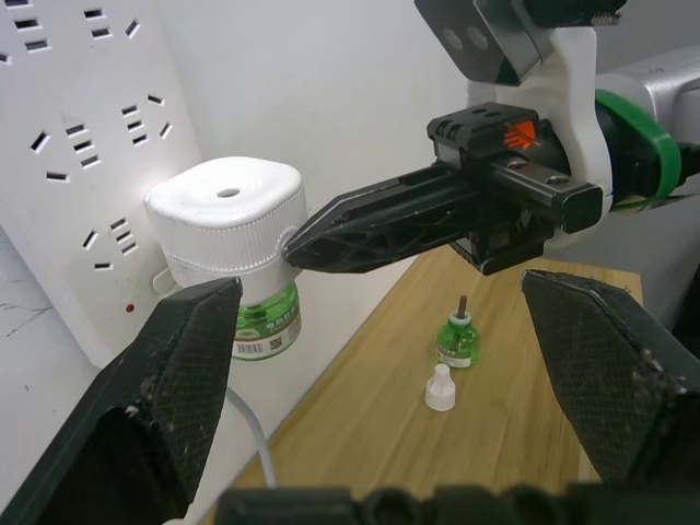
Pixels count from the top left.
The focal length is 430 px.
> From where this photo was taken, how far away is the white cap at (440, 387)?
0.392 metres
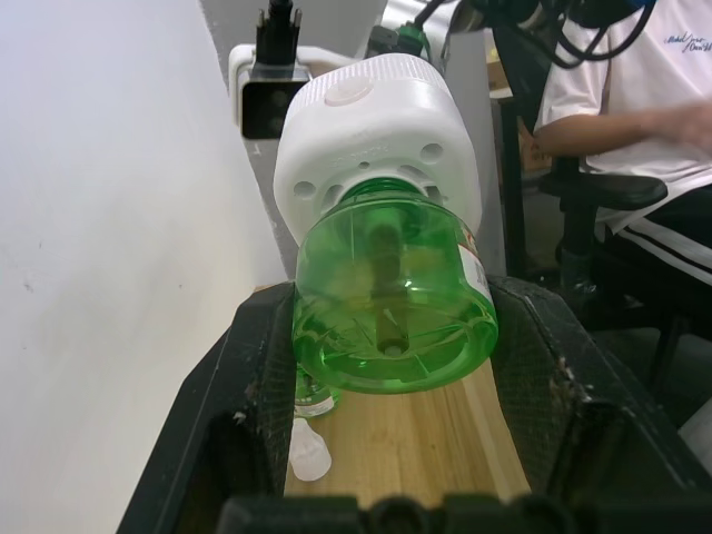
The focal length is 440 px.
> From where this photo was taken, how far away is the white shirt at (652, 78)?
0.849 metres
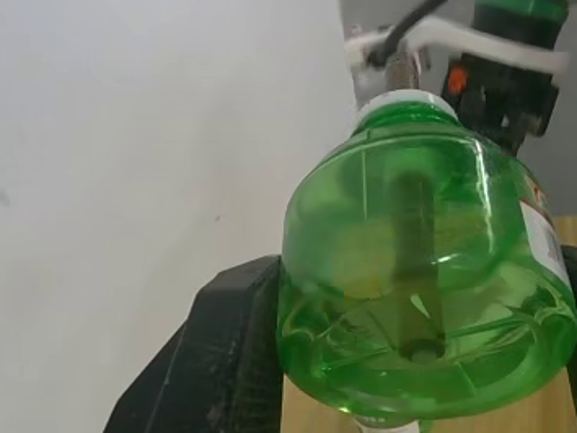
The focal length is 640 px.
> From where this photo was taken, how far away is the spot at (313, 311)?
0.087 metres
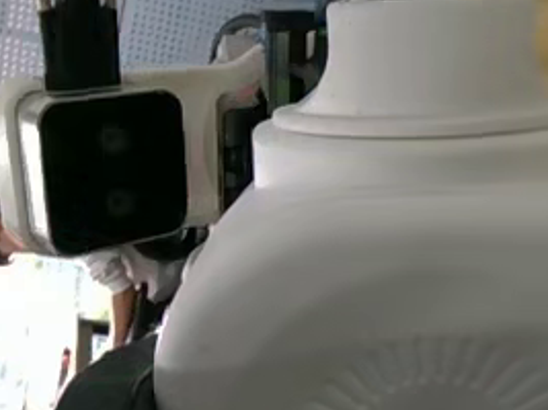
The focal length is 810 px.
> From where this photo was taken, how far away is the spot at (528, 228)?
0.072 metres
